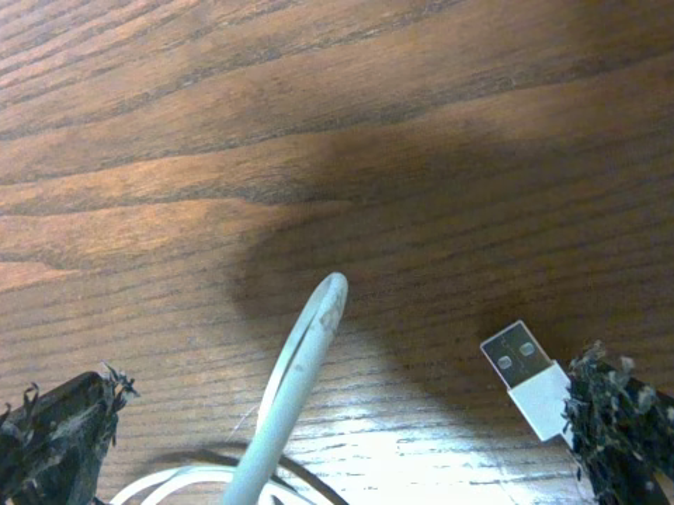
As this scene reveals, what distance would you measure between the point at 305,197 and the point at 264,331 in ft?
0.137

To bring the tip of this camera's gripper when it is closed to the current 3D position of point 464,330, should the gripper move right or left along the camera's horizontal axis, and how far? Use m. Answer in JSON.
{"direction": "right", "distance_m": 0.034}

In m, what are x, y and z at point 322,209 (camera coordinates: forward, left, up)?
(0.131, 0.004, 0.012)

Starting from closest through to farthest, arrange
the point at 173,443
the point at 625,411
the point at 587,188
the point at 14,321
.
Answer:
1. the point at 625,411
2. the point at 587,188
3. the point at 173,443
4. the point at 14,321

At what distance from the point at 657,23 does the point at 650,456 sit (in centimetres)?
9.8

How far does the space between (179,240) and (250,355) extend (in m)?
0.044

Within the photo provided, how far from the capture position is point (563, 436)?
10.2cm

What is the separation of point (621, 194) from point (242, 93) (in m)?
0.109

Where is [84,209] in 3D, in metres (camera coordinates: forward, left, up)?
(0.160, 0.090, 0.015)

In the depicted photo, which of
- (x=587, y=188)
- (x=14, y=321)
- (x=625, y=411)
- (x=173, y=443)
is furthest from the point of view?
(x=14, y=321)

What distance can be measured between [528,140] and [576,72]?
2.0 cm

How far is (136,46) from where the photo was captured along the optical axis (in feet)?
0.515

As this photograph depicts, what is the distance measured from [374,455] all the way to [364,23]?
121 mm

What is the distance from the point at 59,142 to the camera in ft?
0.544

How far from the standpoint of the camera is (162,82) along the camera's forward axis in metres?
0.152

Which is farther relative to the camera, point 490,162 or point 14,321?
point 14,321

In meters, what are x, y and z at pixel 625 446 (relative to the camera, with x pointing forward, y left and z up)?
(0.073, -0.046, -0.031)

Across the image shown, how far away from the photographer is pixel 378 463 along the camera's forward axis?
0.123 m

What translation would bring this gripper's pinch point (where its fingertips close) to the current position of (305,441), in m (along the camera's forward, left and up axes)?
(0.035, 0.008, -0.019)

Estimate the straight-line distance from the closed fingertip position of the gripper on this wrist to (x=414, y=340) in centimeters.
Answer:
3.6

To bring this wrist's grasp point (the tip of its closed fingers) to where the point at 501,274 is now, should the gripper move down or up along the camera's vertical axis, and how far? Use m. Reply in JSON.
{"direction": "up", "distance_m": 0.029}

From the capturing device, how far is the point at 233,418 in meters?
0.137

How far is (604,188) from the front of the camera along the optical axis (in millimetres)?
109

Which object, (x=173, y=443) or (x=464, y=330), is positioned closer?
(x=464, y=330)

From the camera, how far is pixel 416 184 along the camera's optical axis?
0.123m

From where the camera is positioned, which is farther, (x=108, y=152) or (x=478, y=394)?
(x=108, y=152)

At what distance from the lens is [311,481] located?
0.128 metres
